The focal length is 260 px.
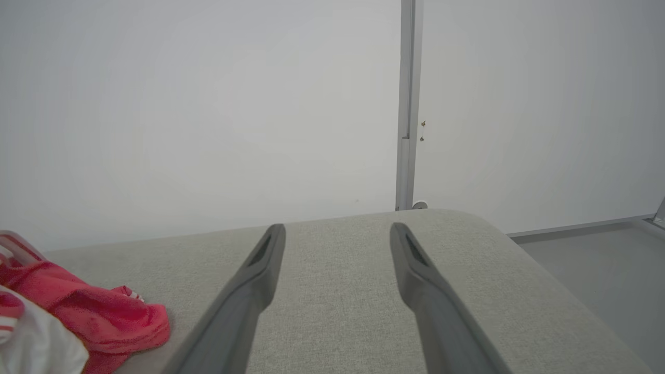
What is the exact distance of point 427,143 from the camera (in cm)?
63.1

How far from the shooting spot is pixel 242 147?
55.2 cm

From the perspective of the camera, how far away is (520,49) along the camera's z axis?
1.895 feet

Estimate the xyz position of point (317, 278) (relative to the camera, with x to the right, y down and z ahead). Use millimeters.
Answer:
(-18, 121, 338)

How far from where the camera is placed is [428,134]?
0.623 m

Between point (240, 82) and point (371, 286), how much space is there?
44.1 centimetres

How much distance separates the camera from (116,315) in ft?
0.816

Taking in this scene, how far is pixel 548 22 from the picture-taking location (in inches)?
22.22

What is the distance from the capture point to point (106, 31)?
1.450 ft

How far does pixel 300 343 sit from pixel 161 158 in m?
0.479

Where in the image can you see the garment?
(83, 306)

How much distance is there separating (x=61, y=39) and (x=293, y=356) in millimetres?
652

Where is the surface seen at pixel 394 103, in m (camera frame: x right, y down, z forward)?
(0.139, -0.182, 0.564)

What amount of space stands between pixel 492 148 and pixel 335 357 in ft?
2.119

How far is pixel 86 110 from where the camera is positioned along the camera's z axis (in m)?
0.481

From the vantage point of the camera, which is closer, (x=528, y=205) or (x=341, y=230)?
(x=341, y=230)

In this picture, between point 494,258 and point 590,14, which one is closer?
point 494,258
